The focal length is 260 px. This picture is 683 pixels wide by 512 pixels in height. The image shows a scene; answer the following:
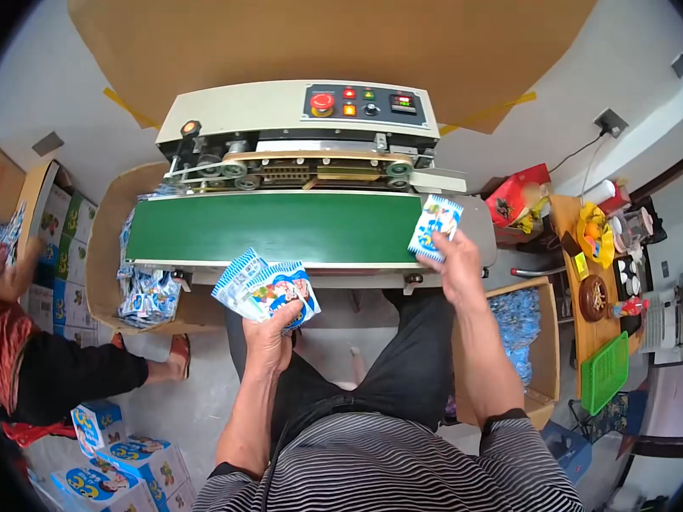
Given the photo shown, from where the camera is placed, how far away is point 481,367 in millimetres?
337

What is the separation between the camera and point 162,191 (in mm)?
795

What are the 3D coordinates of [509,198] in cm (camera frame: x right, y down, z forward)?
(68.6, -23.7, 89.4)

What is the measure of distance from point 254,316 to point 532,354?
2.943ft

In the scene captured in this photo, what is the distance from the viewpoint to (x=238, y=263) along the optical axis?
35.4cm

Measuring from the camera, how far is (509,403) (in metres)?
0.30

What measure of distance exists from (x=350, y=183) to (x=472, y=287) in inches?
11.81

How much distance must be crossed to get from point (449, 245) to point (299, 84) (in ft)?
1.34

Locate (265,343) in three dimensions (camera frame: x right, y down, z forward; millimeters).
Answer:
(-105, 120, 336)

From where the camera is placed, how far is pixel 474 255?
1.205 feet

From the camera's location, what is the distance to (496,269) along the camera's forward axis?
120.6cm

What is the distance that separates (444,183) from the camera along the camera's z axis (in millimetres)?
479

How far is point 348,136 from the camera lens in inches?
16.35

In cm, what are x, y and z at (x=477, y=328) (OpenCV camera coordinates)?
(20.4, 11.2, 34.7)

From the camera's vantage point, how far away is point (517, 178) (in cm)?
84.5
